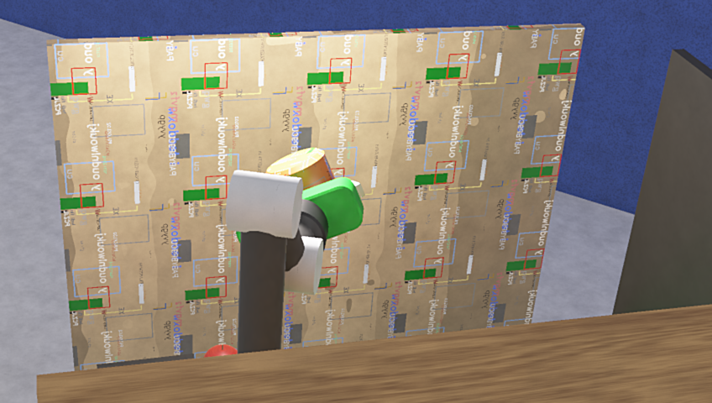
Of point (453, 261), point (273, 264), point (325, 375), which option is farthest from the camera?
point (453, 261)

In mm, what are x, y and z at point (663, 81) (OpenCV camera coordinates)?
(1009, -395, 3493)

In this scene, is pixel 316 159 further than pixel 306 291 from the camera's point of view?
Yes

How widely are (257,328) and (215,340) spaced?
969 millimetres

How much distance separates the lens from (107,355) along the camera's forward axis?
2.022m

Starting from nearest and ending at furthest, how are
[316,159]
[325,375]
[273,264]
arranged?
[325,375], [273,264], [316,159]

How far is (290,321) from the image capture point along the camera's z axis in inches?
82.25

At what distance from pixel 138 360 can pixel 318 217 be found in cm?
50.4

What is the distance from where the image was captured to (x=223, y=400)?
0.796m

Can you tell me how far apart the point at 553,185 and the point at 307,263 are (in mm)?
1043

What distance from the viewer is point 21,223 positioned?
3.434 metres

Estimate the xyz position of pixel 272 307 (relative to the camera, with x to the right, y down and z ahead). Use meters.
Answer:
(-0.088, 0.111, 1.116)

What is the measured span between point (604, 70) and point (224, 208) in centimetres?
202.5

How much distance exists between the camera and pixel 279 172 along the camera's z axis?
135.9 centimetres

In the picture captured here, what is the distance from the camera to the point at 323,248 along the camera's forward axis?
1.244 metres

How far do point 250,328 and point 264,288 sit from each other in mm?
53

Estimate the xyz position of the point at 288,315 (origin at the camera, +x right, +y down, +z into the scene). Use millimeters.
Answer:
(-132, 222, 2081)

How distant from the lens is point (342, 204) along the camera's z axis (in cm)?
127.6

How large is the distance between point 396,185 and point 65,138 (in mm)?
606

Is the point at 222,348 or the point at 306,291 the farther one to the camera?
the point at 222,348

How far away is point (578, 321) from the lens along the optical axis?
2.846ft

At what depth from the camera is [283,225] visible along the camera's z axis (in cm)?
105.8
